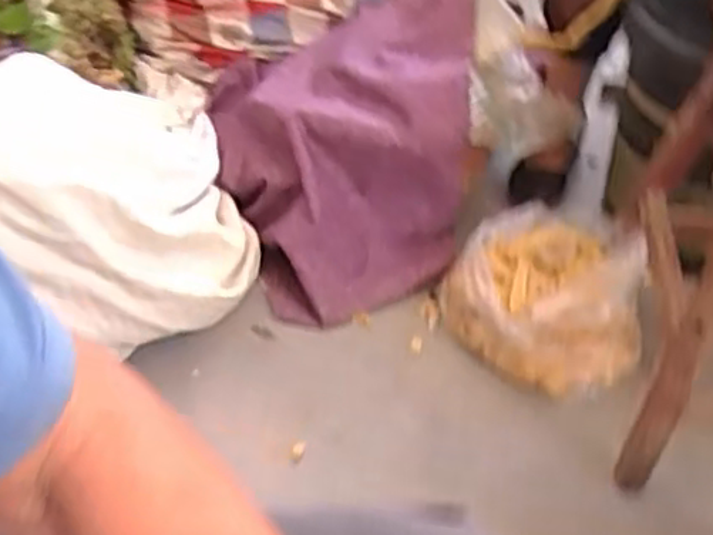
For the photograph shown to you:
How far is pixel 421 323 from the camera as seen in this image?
1215 millimetres

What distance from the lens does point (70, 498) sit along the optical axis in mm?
303

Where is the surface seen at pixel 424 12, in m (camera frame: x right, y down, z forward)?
(0.103, -0.387, 1.389)

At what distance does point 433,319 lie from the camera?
48.64 inches

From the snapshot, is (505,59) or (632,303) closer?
(632,303)

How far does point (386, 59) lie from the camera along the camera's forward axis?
1.364m

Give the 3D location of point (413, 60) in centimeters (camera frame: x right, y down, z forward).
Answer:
(8.4, -30.4, 134.7)

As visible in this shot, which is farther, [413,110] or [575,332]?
[413,110]

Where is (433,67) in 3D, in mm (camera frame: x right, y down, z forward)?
(111, -288, 1322)

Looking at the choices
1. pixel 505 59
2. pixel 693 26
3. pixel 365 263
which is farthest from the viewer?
pixel 505 59

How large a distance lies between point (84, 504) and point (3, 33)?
1177 mm

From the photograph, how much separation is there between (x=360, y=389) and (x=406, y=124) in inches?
15.07

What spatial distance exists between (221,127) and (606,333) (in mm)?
686

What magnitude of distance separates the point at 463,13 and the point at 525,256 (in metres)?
0.417

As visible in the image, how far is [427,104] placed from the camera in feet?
4.231

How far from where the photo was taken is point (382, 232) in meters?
1.301

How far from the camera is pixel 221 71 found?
1.632 meters

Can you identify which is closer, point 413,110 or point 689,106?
point 689,106

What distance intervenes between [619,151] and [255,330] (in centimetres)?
56.8

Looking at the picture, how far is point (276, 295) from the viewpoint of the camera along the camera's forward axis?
1.249m

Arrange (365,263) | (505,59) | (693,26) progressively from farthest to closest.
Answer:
(505,59) → (365,263) → (693,26)

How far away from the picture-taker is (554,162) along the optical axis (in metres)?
1.422

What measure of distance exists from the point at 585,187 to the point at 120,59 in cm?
84.3
